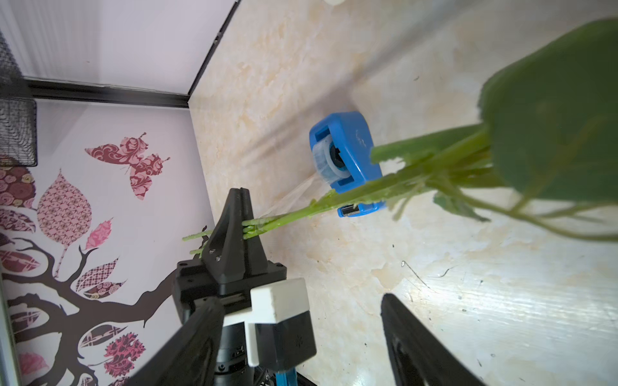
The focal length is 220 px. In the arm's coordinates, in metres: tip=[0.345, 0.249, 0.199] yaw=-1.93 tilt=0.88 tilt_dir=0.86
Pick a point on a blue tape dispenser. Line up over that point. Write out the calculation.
Blue tape dispenser: at (340, 137)
Going straight down, the gripper lands at: (444, 213)
Offset right in the picture ~ -0.094 m
Offset up in the picture ~ 0.071 m
Picture right, in the arm's axes = (cos(yaw), sin(yaw)) = (cos(-1.93), sin(-1.93)) = (-0.352, -0.936)
Picture up, in the arm's axes = (-sin(yaw), cos(yaw)) = (0.936, -0.352)
Move = offset right * picture right + offset up * picture up = -0.094 * (-0.352, -0.936) + 0.071 * (0.936, -0.352) = (0.100, 0.063) m
Goal = tip + move = (0.345, 0.249) + (0.100, 0.063) = (0.445, 0.312) m
Length of the move = sqrt(0.100**2 + 0.063**2) = 0.118 m
Already lined up (within 0.02 m)? 0.118 >= 0.02, so no
